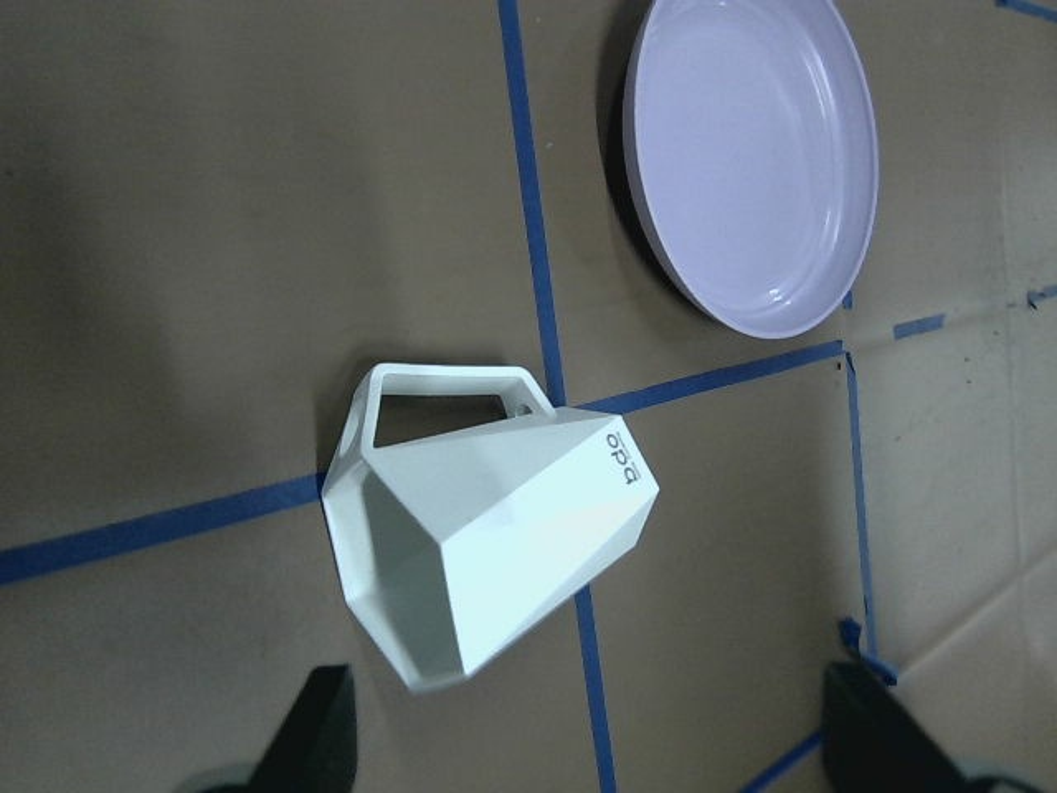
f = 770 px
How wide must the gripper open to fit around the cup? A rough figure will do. 109 mm wide.
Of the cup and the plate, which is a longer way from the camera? The plate.
